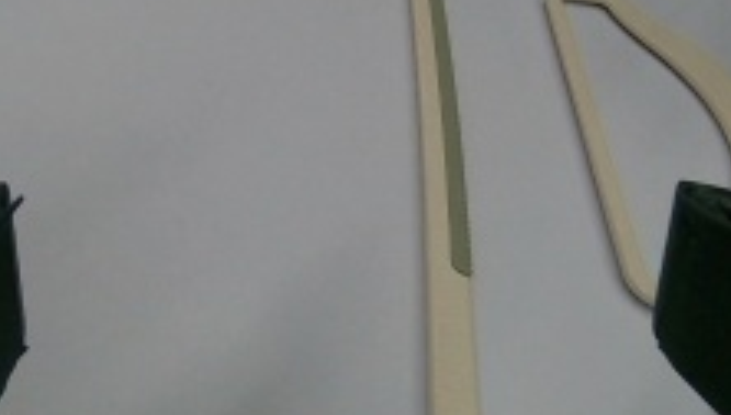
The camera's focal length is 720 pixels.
> What distance separates point column 729, row 179 from the camera?
It's 0.246 metres away.
> How far does the camera sit from point column 623, row 298?
It's roughly 0.206 metres from the lens.
> Say the depth of point column 722, row 64.
0.290 metres or so.
> Which of these two is further from the camera: point column 508, row 113, point column 647, row 331?
Point column 508, row 113, it's more distant.
